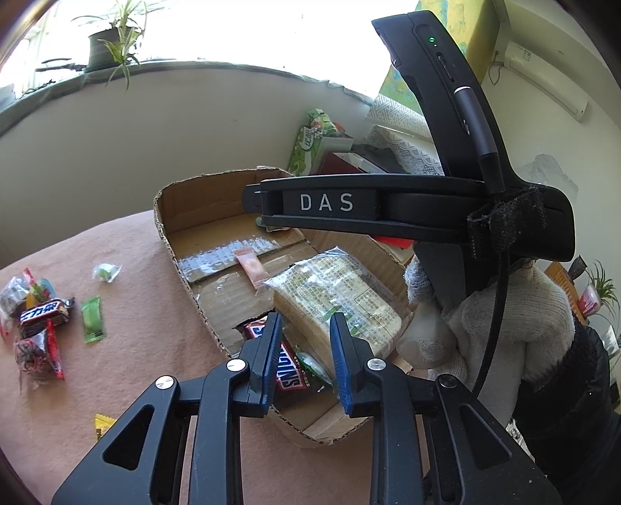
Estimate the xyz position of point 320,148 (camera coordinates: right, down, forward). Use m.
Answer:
(0.051, -0.385, 0.778)

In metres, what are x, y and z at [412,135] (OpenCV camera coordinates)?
(0.647, -0.749, 1.216)

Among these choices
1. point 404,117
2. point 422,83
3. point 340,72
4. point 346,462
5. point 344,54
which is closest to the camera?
point 422,83

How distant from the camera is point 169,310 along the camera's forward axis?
0.19 metres

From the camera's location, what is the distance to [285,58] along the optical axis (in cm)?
55.8

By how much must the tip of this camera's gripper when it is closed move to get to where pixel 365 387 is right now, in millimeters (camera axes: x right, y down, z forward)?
(21, 10, -58)

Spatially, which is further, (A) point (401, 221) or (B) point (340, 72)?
(B) point (340, 72)

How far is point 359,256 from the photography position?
24.8 centimetres

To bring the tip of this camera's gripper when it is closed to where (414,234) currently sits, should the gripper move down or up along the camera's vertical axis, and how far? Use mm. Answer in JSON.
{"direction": "up", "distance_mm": 42}

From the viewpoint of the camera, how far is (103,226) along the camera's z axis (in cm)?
21.9

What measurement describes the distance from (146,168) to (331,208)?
68.8 cm

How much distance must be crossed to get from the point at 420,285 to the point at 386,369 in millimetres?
45

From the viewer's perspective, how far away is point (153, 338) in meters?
0.16

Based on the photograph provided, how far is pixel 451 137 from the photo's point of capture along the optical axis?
0.204 ft

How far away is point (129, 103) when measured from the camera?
0.37 metres

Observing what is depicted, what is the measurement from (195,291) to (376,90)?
1.07 meters

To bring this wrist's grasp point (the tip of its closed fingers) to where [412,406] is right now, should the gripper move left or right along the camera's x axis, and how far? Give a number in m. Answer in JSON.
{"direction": "right", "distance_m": 0.032}

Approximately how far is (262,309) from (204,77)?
626 mm

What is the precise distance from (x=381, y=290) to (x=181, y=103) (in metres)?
0.65

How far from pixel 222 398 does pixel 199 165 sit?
29.32 inches

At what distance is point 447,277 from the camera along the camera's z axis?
8.9 centimetres

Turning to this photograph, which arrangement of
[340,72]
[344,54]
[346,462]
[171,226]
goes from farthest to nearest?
[340,72]
[344,54]
[171,226]
[346,462]

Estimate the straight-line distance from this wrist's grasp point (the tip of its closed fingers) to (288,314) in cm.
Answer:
6.9

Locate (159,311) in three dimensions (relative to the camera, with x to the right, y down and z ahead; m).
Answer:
(-0.133, 0.048, 0.183)

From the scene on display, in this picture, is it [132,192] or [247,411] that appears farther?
[132,192]

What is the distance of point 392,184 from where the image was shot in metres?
0.07

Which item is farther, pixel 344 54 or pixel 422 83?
pixel 344 54
